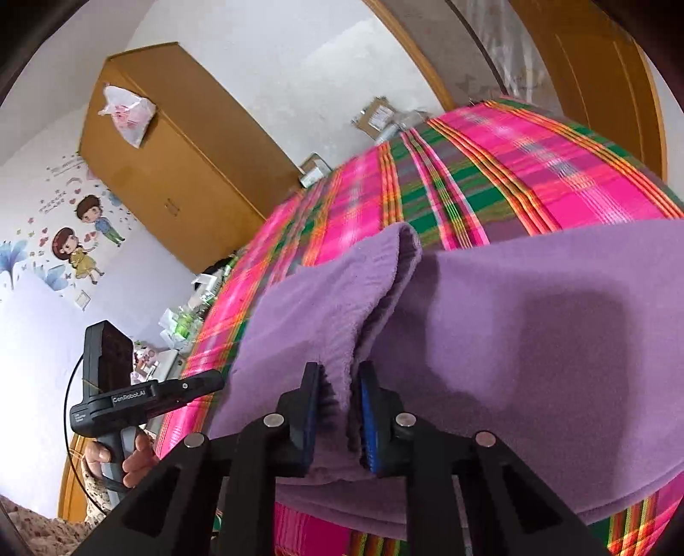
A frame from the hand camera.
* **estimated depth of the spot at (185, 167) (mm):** 982
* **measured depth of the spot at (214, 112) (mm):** 1005
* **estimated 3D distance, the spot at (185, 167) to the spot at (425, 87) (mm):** 1253
